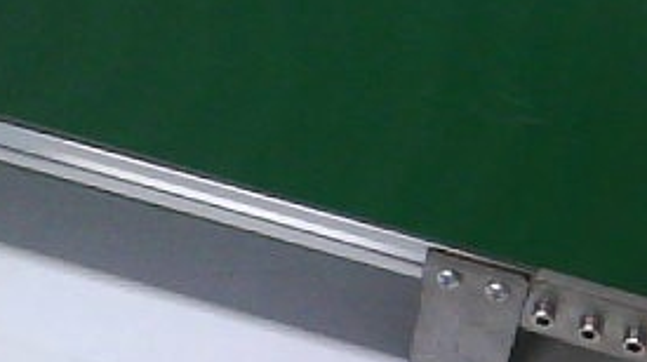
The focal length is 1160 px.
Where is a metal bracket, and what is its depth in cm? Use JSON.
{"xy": [471, 297], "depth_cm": 36.2}
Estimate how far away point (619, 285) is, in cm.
34.9
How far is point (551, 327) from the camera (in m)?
0.357
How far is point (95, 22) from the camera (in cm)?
40.3
